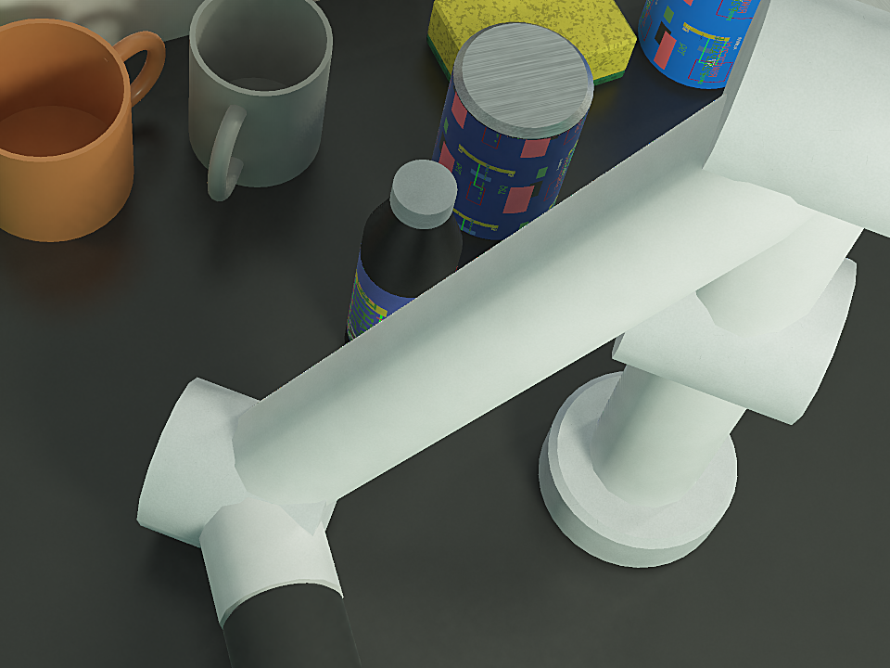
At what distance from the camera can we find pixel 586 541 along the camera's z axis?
875 mm

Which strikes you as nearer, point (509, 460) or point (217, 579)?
point (217, 579)

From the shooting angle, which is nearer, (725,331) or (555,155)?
(725,331)

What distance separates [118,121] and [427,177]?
0.182 m

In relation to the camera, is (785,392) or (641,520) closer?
(785,392)

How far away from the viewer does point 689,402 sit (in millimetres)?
762

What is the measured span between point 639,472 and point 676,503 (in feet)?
0.147

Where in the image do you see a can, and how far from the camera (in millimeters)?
(512,125), 872 millimeters

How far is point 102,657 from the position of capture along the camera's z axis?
2.721 ft

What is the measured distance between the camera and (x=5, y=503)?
0.858 m

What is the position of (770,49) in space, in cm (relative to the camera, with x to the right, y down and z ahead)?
(11.2, -9.7, 58.8)

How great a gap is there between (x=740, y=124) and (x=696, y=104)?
0.444m

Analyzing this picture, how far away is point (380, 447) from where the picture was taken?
751 mm

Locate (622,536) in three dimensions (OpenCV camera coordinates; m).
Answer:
(0.089, 0.101, 0.859)

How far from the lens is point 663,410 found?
77.9 centimetres

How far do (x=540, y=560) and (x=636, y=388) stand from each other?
137 millimetres

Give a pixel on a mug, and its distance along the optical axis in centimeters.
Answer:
(257, 62), 98.0 centimeters

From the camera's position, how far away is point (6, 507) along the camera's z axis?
0.857 meters

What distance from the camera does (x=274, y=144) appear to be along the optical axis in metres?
0.928
